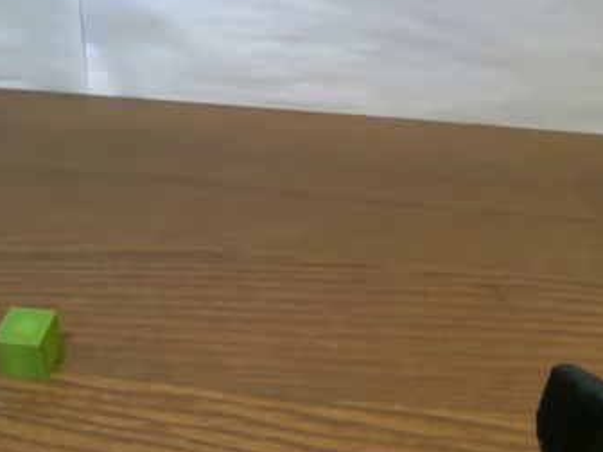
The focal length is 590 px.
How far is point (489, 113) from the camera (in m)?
0.62
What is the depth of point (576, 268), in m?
0.42
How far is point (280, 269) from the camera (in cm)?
40.4
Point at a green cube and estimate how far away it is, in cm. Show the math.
Position in the image: (26, 339)
Edge pixels: (26, 309), (26, 377)
Apparent size = 377 − 309 = 68 px
Actual size ≈ 3.6 cm
Distance = focal length × actual size / apparent size = 590 × 3.6 / 68 = 31.2 cm
